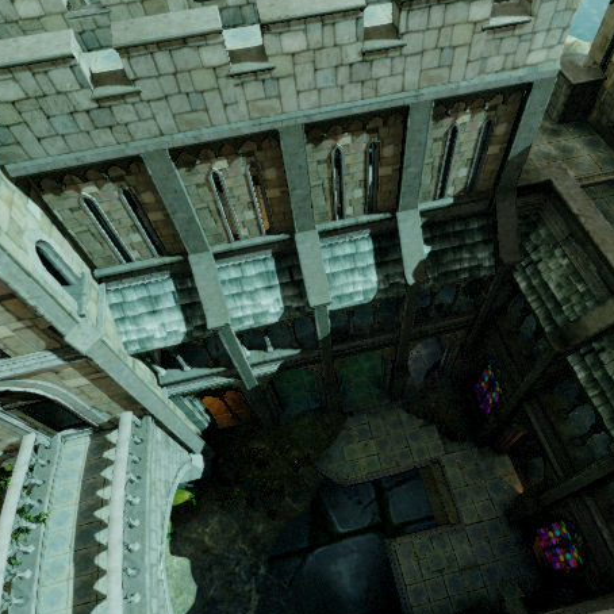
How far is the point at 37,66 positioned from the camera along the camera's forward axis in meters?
8.91

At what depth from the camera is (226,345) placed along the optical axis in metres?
15.0

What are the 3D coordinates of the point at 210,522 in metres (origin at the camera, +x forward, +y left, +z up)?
(18.92, 4.30, -9.73)

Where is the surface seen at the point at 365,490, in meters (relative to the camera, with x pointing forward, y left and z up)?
(19.34, -2.79, -8.60)

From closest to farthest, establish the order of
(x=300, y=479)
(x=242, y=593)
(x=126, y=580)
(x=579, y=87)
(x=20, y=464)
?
(x=126, y=580), (x=20, y=464), (x=579, y=87), (x=242, y=593), (x=300, y=479)

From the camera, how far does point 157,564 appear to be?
12989 mm

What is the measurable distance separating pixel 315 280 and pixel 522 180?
290 inches

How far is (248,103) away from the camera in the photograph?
1010 cm

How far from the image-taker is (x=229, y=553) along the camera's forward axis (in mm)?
18250

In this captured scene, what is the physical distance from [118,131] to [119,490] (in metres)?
9.38

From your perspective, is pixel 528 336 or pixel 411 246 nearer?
pixel 411 246

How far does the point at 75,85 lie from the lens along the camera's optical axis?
30.4 ft

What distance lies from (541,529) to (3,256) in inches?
806

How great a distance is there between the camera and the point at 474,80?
418 inches

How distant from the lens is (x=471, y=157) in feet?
41.4

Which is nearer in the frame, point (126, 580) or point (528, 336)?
point (126, 580)

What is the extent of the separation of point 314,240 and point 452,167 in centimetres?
451

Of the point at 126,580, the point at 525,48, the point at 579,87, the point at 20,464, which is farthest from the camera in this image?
the point at 579,87

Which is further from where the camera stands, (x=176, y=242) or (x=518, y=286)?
(x=518, y=286)

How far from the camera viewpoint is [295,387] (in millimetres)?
22298

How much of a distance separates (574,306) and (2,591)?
17682mm

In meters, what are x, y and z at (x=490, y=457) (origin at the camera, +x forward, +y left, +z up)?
(19.28, -8.69, -7.14)

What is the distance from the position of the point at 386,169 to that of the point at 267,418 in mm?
12388
